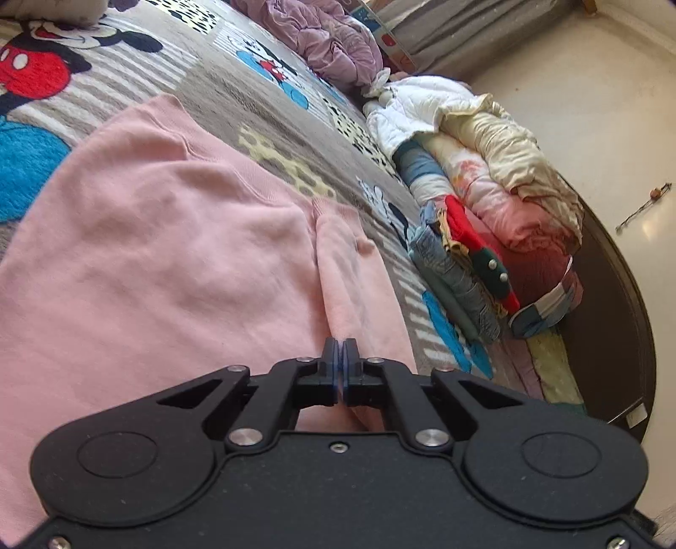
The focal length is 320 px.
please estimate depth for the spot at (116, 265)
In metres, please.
Approximately 0.114m.
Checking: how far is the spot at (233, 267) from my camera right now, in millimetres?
I'd say 167mm.
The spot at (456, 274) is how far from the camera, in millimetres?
Estimated at 458mm.
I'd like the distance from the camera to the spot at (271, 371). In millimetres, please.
Somewhere near 95mm.
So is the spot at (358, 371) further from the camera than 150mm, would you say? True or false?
False
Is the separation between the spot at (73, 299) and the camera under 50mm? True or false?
False
